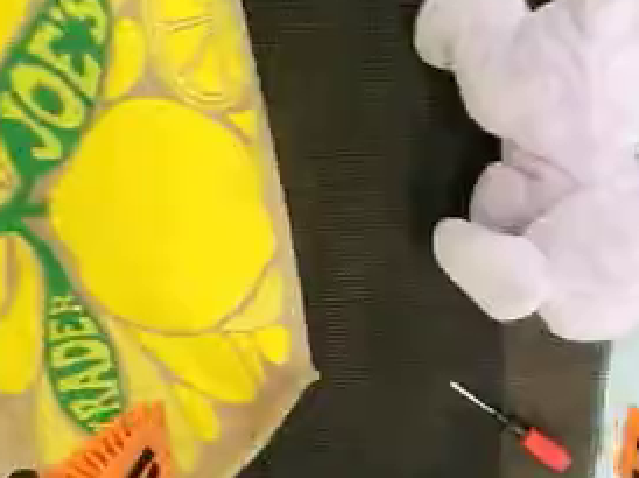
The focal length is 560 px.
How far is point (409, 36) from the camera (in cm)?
47.5
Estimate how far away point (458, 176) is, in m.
0.521
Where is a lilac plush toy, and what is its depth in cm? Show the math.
Location: (586, 236)
Edge pixels: (545, 5), (583, 338)
Span in the image = sqrt((583 - 545)**2 + (338 - 5)**2) = 335 px
Physical span ~ 23.3 cm
Distance = focal length * physical span / span in the image = 560 * 23.3 / 335 = 38.9 cm
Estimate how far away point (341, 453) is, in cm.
62.9
